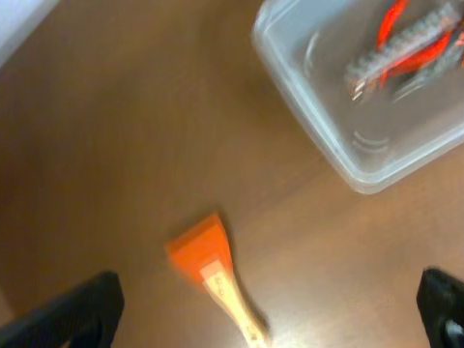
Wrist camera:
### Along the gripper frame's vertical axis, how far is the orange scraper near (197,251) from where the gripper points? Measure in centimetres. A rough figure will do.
down by 21 centimetres

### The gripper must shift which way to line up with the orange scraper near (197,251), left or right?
left

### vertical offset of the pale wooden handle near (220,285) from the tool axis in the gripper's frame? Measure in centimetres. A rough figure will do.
down by 24 centimetres

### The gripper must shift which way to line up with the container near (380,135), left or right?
right

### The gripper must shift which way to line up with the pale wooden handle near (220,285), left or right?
left

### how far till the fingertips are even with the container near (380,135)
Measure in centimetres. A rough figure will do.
27 centimetres

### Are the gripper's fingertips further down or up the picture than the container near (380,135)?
down

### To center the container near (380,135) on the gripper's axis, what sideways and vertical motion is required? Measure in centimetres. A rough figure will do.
right by 12 centimetres; down by 4 centimetres

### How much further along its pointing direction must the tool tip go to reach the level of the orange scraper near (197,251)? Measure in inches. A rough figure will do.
10 inches

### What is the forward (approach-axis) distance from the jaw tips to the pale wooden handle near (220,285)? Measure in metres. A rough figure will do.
0.24 metres

